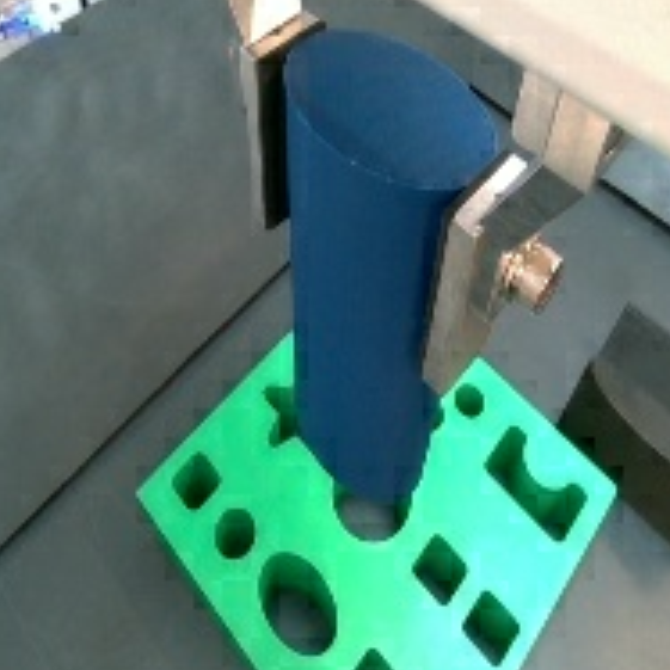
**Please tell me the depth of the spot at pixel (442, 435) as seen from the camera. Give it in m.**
around 0.390 meters

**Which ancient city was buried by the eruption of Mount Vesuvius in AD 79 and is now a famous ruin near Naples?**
Pompeii

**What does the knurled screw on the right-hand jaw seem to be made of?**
Metal

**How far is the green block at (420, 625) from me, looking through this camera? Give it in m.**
around 0.328 meters

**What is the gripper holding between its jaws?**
A blue oval cylinder

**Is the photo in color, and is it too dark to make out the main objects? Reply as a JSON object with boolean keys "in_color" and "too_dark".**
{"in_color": true, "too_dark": false}

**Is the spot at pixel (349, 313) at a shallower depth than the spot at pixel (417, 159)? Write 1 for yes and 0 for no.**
0

